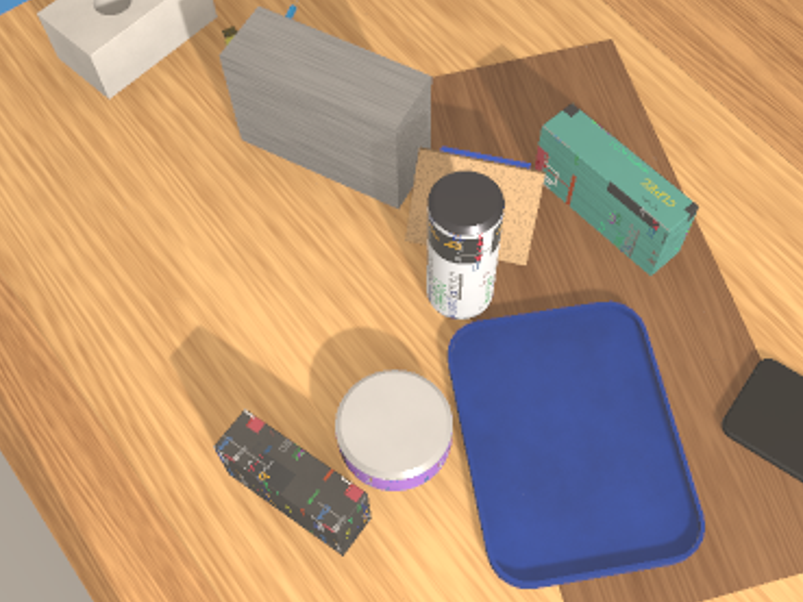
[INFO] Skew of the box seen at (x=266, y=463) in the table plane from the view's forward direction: 52 deg
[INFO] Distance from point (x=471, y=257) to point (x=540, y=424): 6 inches
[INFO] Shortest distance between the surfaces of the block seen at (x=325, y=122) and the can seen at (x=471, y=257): 3 inches
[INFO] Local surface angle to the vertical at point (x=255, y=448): 90 deg
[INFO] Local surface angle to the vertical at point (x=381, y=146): 0 deg
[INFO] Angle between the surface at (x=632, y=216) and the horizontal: 89 deg
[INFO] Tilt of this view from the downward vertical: 28 deg
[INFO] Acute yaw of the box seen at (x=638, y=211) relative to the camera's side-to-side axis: 48 deg
